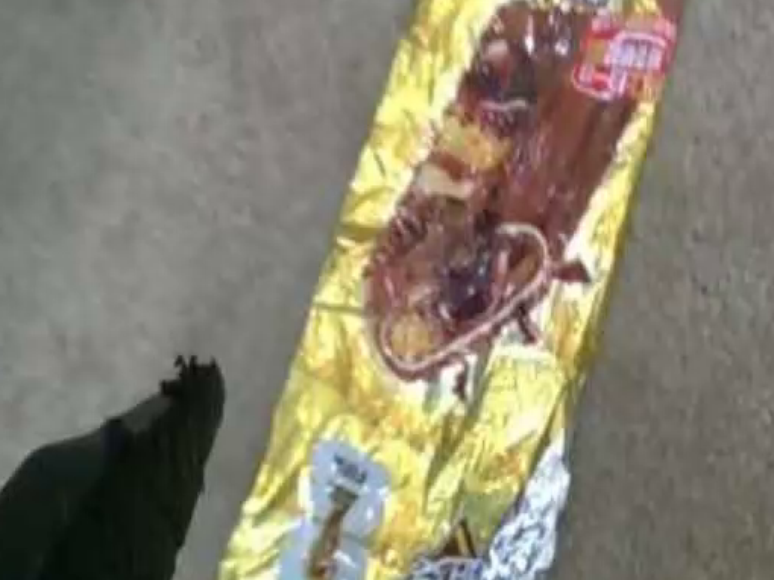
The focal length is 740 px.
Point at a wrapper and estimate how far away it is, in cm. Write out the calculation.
Pixel: (465, 284)
Endpoints: (341, 218), (601, 306)
Size in the image = √((601 - 341)² + (306 - 218)²) = 274 px
Physical size ≈ 6.9 cm
Depth = focal length × physical size / size in the image = 740 × 6.9 / 274 = 18.6 cm
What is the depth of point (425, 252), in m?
0.189
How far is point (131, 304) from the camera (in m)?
0.204
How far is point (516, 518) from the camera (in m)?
0.178
